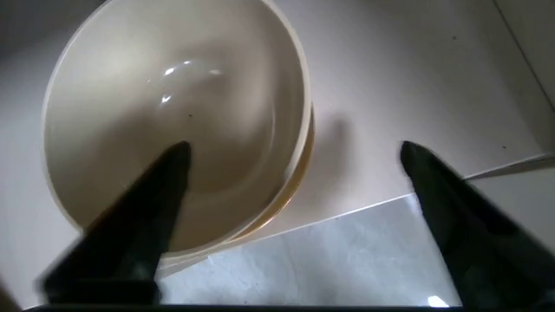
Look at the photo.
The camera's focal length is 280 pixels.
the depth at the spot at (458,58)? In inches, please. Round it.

7

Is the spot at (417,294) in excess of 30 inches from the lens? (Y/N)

N

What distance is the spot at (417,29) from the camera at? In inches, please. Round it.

7

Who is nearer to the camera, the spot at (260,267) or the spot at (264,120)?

spot at (264,120)

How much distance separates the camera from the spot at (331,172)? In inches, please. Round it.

7

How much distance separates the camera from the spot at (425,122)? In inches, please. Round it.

7

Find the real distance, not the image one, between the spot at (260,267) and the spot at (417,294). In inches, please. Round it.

12

